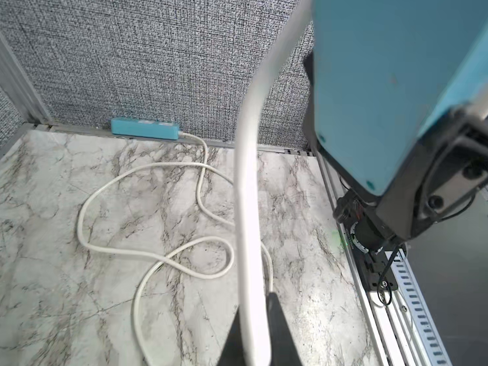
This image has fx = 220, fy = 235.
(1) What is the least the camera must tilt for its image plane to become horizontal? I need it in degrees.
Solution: 39
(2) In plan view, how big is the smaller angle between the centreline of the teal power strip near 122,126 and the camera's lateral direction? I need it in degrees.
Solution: 5
